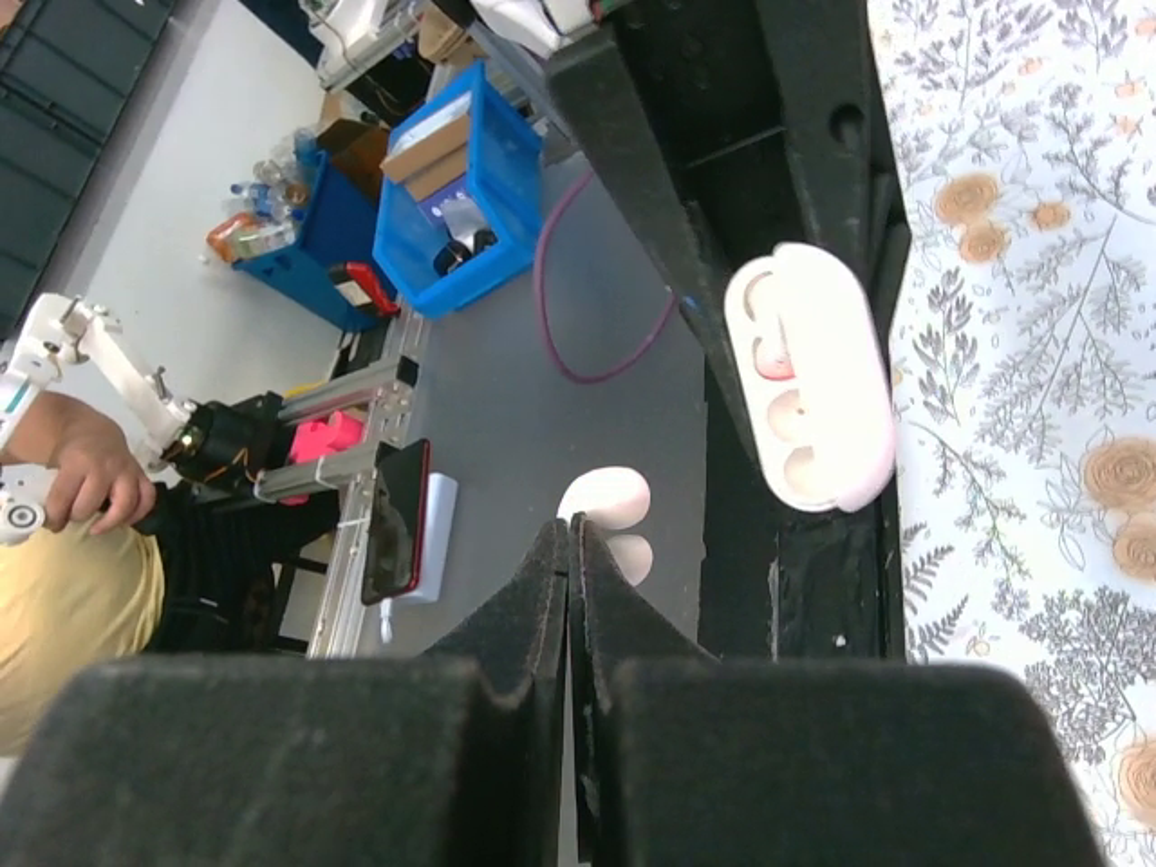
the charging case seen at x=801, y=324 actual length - 66 mm
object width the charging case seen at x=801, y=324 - 36 mm
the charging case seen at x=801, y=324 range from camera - 165 mm
